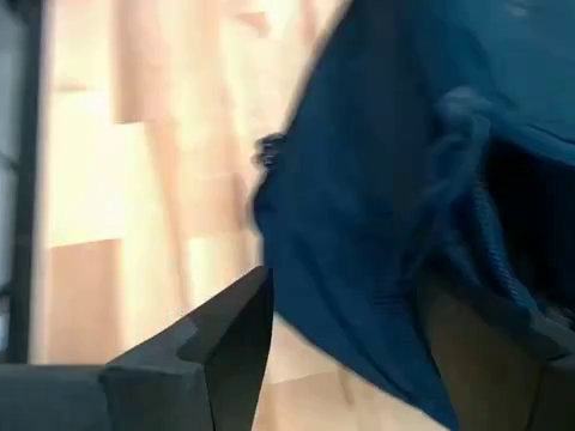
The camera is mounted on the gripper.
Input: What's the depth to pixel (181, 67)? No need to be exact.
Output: 33 cm
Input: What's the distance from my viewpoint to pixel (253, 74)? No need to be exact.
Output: 33 cm
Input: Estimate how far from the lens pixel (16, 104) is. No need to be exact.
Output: 31 cm
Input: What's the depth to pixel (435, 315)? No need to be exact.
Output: 9 cm
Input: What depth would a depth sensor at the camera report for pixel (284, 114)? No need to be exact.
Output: 32 cm
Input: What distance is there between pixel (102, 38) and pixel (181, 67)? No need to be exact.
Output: 7 cm
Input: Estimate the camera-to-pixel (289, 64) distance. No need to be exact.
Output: 33 cm
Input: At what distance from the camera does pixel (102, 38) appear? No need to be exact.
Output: 34 cm
